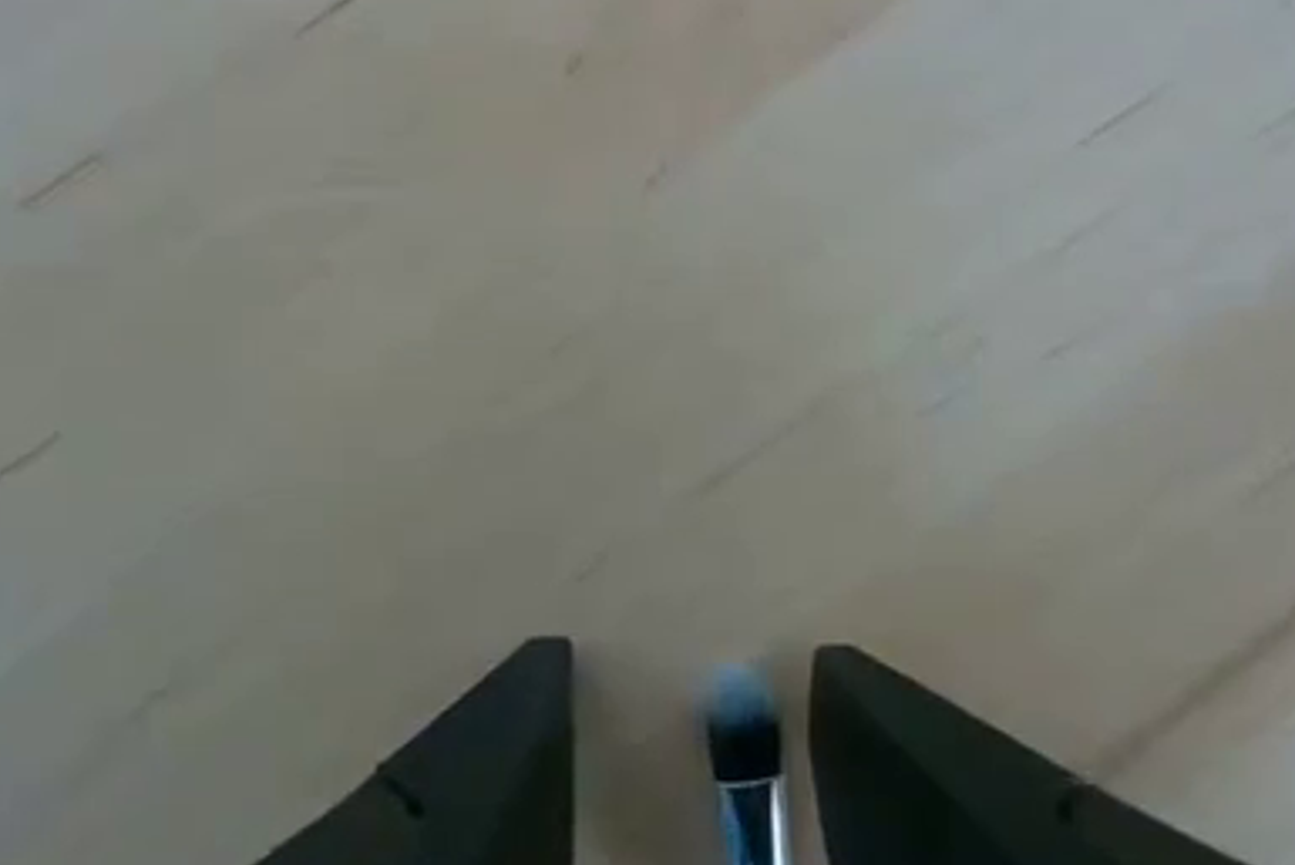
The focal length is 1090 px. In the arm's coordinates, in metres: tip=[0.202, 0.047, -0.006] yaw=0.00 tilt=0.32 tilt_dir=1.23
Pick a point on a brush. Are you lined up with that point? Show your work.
Brush: at (738, 705)
Going straight down, the gripper lands at: (702, 687)
Error right in the picture ≈ 0.004 m
Error up in the picture ≈ -0.002 m
Picture right, in the arm's axes = (cos(yaw), sin(yaw)) = (cos(0.00), sin(0.00)) = (1.000, 0.000)
Picture up, in the arm's axes = (-sin(yaw), cos(yaw)) = (0.000, 1.000)
Move = error right * picture right + error up * picture up = 0.004 * (1.000, 0.000) + (-0.002) * (0.000, 1.000) = (0.004, -0.002) m
Goal = tip + move = (0.202, 0.047) + (0.004, -0.002) = (0.206, 0.045) m
Length of the move = sqrt(0.004^2 + (-0.002)^2) = 0.004 m
Lined up (within 0.02 m)? 0.004 < 0.02, so yes
